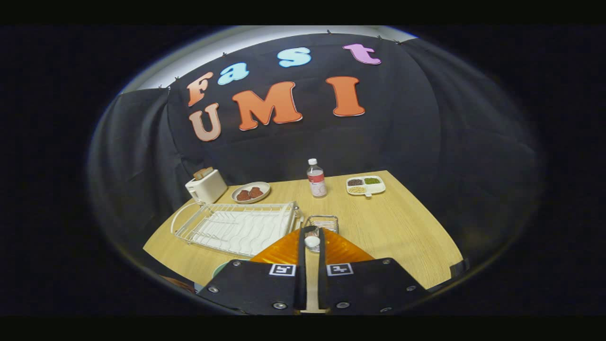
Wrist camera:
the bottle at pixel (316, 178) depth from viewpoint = 57.1 cm.
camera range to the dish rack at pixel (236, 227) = 47.9 cm.
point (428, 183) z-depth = 76.3 cm.
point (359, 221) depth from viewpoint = 43.8 cm.
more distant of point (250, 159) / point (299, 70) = Point (250, 159).
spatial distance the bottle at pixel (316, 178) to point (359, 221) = 23.7 cm.
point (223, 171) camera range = 89.4 cm.
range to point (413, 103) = 57.3 cm.
